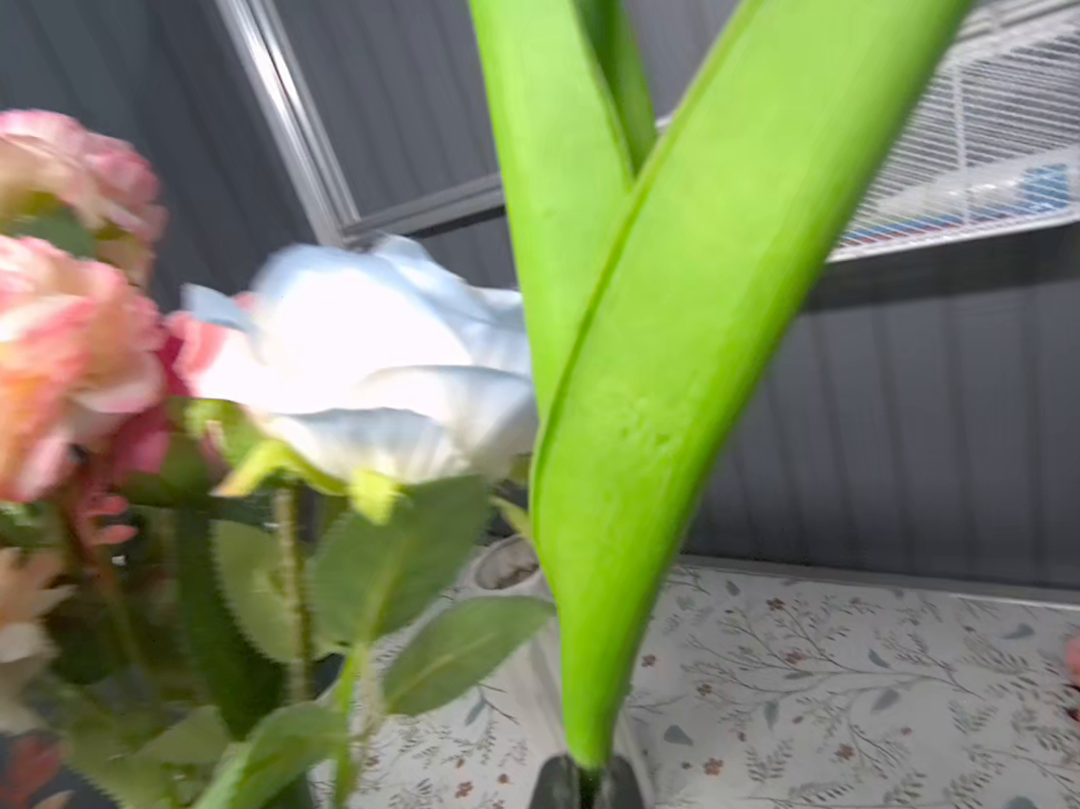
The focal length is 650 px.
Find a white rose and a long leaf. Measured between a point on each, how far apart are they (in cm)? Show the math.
White rose: at (375, 360), depth ≈ 12.9 cm
Long leaf: at (769, 155), depth ≈ 5.9 cm
Gap in the image plane ≈ 6.0 cm
Depth gap = 12.9 - 5.9 = 7.0 cm
Distance = √(gap in the image plane² + depth gap²) = √(6.0² + 7.0²) = 9.2 cm
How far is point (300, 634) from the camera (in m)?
0.193
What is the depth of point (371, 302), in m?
0.129
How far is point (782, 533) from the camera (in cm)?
76.1
